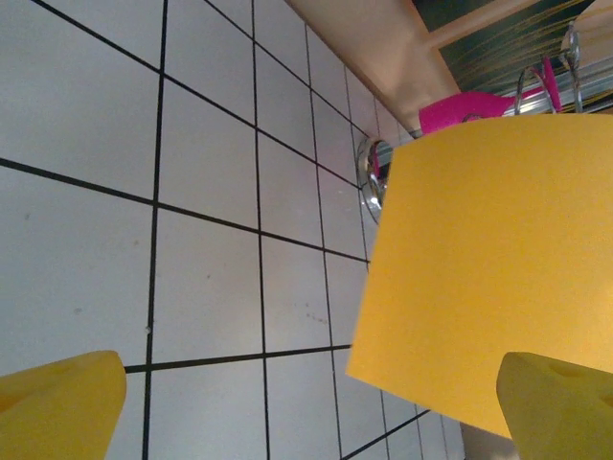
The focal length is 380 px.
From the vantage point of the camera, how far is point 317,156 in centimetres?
43.4

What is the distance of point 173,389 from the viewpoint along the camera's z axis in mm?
226

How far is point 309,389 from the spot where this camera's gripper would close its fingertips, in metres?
0.260

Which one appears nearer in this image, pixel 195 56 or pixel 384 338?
pixel 384 338

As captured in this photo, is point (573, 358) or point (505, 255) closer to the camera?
point (573, 358)

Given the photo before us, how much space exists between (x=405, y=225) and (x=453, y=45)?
1.547ft

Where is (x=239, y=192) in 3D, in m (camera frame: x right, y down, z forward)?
(-0.053, -0.033, 0.313)

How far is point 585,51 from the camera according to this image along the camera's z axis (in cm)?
64.5

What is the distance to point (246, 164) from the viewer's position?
327mm

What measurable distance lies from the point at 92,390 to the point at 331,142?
0.426 m

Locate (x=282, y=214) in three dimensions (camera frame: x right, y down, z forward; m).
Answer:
(-0.021, -0.017, 0.354)

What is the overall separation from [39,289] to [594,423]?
21.1 centimetres

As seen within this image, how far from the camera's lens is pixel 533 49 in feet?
2.043

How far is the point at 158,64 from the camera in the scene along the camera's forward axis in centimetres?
27.0

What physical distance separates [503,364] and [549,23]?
680mm

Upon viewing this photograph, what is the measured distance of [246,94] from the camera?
0.349 metres

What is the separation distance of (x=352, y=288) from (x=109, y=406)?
364 mm

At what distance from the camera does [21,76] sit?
19.4 cm

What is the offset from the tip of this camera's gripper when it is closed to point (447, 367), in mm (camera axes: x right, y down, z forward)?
(84, 47, 132)

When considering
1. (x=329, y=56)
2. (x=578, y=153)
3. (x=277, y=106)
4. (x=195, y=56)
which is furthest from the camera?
(x=329, y=56)

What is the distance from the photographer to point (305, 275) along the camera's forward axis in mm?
364

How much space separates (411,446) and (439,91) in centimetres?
59.2

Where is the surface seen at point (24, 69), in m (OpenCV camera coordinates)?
(-0.146, -0.085, 0.196)

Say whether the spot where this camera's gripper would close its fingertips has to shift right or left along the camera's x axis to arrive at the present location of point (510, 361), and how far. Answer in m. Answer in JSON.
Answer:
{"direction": "right", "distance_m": 0.047}

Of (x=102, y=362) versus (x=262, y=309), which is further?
(x=262, y=309)

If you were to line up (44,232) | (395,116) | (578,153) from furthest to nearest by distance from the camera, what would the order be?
(395,116) → (578,153) → (44,232)

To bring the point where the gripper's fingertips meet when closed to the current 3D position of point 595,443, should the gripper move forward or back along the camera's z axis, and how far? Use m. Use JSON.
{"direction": "back", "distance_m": 0.029}
